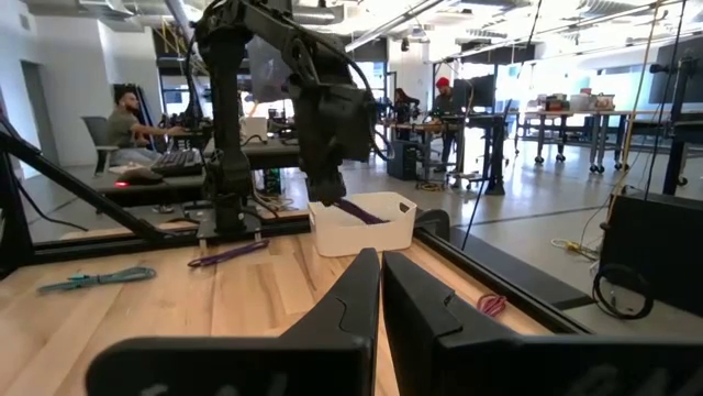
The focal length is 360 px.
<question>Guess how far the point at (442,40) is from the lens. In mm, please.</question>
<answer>~5303mm.</answer>
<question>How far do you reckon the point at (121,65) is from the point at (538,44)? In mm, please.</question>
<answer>~6069mm.</answer>
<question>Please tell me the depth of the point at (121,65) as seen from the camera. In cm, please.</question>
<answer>~509.7cm.</answer>
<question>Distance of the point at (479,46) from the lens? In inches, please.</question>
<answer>~208.7in.</answer>
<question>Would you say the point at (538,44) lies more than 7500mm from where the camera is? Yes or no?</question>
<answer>No.</answer>
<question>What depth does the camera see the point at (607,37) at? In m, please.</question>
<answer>~4.719m.</answer>
